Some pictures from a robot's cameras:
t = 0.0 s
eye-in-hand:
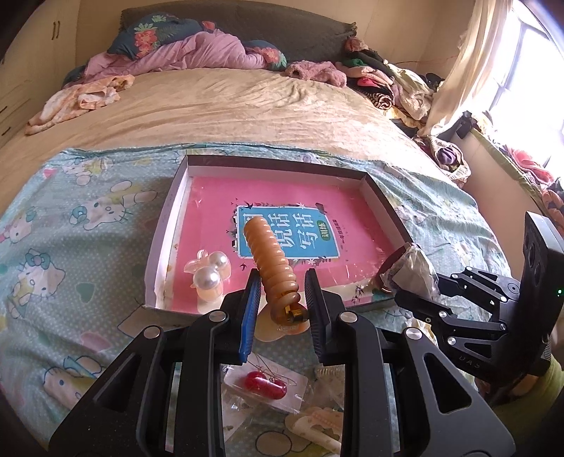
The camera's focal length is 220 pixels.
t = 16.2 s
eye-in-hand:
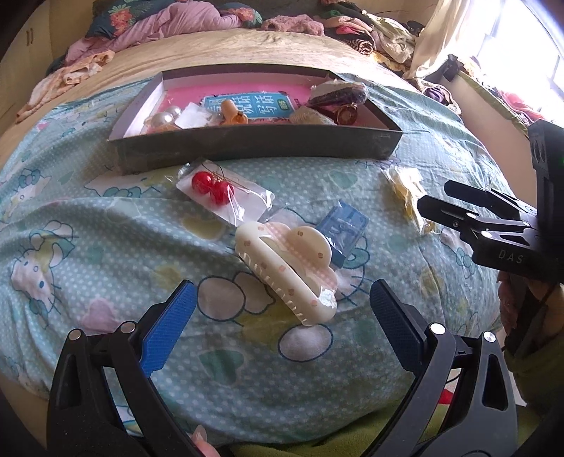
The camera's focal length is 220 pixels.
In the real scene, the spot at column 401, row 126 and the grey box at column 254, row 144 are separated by 28 centimetres, point to point.
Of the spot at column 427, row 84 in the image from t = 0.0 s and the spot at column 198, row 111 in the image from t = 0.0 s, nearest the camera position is the spot at column 198, row 111 in the image from t = 0.0 s.
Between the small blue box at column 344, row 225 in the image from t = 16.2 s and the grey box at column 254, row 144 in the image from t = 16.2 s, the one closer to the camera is the small blue box.
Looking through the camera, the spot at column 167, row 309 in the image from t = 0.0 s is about 17 centimetres away.
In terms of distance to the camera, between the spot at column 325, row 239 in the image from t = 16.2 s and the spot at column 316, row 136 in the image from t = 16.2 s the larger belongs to the spot at column 316, row 136 in the image from t = 16.2 s.
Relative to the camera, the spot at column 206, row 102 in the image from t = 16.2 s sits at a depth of 25 centimetres.
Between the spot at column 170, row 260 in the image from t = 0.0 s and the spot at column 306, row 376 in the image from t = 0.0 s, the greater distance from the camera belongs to the spot at column 170, row 260 in the image from t = 0.0 s.
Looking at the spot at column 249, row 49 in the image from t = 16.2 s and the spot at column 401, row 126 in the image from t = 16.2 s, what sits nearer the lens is the spot at column 401, row 126 in the image from t = 16.2 s.
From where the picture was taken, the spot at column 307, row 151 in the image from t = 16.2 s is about 20 centimetres away.
